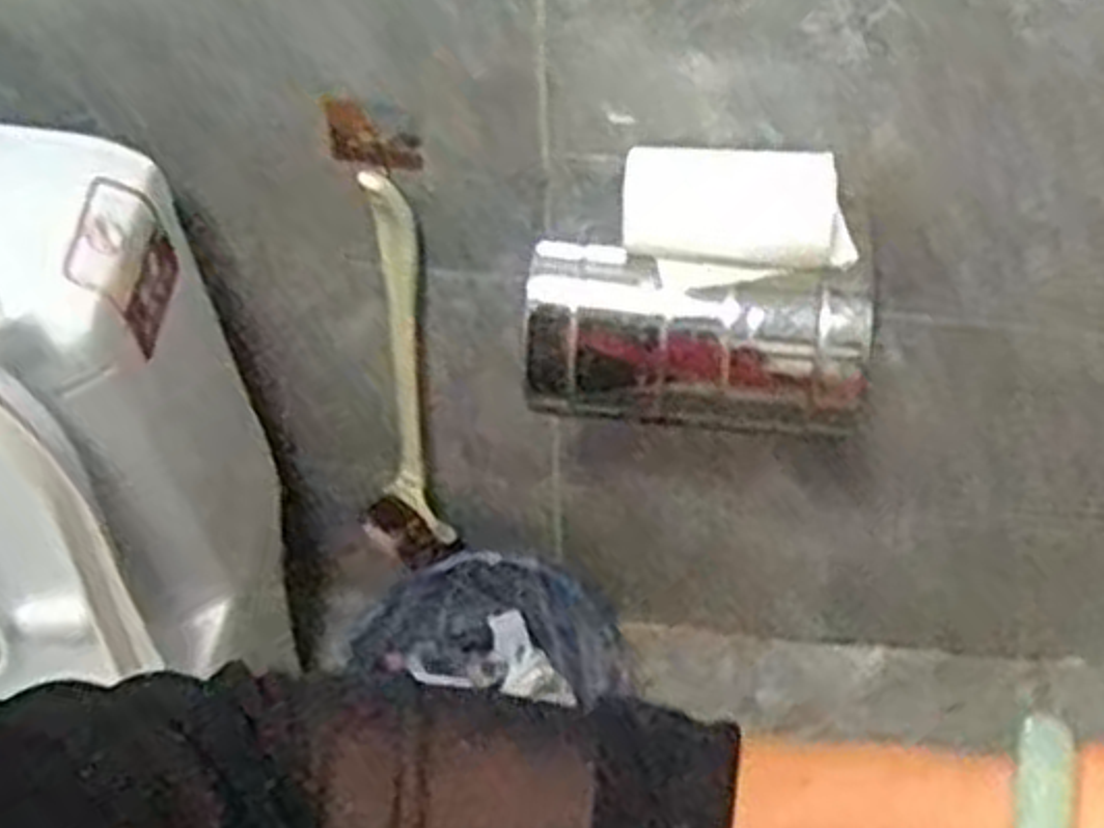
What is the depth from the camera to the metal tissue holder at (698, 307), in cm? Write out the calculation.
Opposite edges: (524, 289), (875, 289)
True size across the line of sight: about 21.0 cm
Size in the image = 875 - 524 = 351 px
Focal length: about 1430 px
Depth = focal length * true size / size in the image = 1430 * 21.0 / 351 = 85.6 cm
